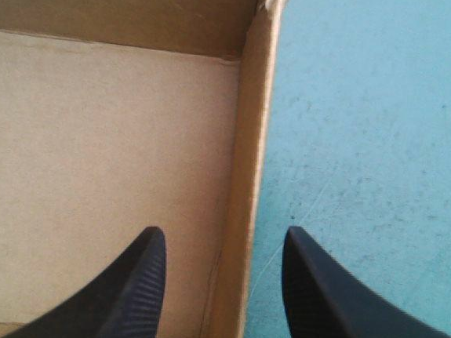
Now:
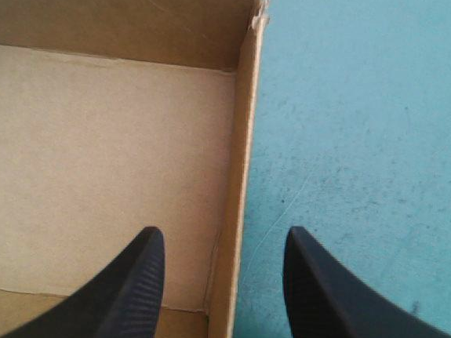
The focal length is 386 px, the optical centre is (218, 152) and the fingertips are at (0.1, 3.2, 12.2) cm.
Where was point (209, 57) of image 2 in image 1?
[207, 42]
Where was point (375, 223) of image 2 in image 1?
[399, 244]
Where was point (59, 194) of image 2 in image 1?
[28, 208]
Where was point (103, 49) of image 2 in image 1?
[74, 31]
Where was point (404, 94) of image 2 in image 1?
[442, 89]
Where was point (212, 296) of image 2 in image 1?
[209, 326]
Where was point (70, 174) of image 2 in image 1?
[40, 185]
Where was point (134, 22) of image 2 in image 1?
out of view
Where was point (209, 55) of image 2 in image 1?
[206, 39]
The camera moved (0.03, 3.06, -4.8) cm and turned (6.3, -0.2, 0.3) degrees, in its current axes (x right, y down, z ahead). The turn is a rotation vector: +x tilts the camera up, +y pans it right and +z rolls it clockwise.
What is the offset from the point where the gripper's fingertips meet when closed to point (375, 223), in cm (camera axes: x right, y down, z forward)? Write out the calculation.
Same point in image 1: (399, 244)
Lens distortion: small
Corrected for the turn = (399, 244) rotated by (-6.3, 0.2, -0.3) degrees = (407, 289)
Disparity in y = 289 - 223 = 66 px
Pixels from centre = 289 - 152 = 137 px
Depth = (focal length · move down - pixels from centre · move ahead) / disparity = (386 · 3.06 - 137 · (-4.8)) / 66 = (1181.16 - (-657.6)) / 66 = 1838.76 / 66 = 27.9 cm
Right of the camera ≈ 11.2 cm
Down from the camera ≈ 5.1 cm
Offset = (right, down, depth) - fingertips = (11.2, 5.1, 27.9) - (0.1, 3.2, 12.2) = (11.1, 1.9, 15.7) cm
Would the fingertips close on that exact spot? no
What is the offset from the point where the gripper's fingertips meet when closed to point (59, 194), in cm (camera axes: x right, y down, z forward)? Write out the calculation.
Same point in image 1: (28, 208)
Lens distortion: small
Corrected for the turn = (28, 208) rotated by (-6.3, 0.2, -0.3) degrees = (26, 253)
Disparity in y = 253 - 194 = 59 px
Pixels from centre = 253 - 152 = 101 px
Depth = (focal length · move down - pixels from centre · move ahead) / disparity = (386 · 3.06 - 101 · (-4.8)) / 59 = (1181.16 - (-484.8)) / 59 = 1665.96 / 59 = 28.2 cm
Right of the camera = (x - centre x) · depth / focal length = (59 - 218) · 28.2 / 386 = -11.6 cm
Down from the camera = (y - centre y) · depth / focal length = (194 - 152) · 28.2 / 386 = 3.1 cm
Offset = (right, down, depth) - fingertips = (-11.6, 3.1, 28.2) - (0.1, 3.2, 12.2) = (-11.7, -0.1, 16.0) cm
Would the fingertips close on that exact spot? no
